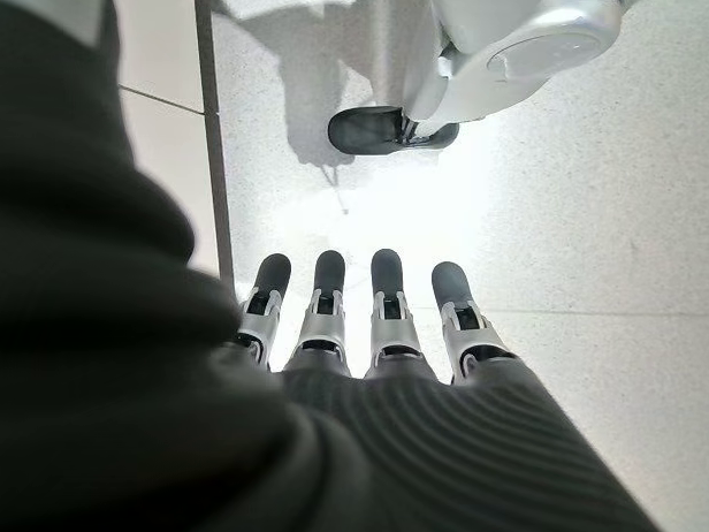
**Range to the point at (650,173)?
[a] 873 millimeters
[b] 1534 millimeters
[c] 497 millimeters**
c

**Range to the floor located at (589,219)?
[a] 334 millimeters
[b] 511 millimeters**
b

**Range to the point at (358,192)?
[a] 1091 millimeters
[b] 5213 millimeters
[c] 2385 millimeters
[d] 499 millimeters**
d

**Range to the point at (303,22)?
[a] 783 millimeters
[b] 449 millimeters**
b

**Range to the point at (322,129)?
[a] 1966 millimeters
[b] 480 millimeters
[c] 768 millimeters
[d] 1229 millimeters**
b

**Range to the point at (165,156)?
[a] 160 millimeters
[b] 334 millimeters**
b

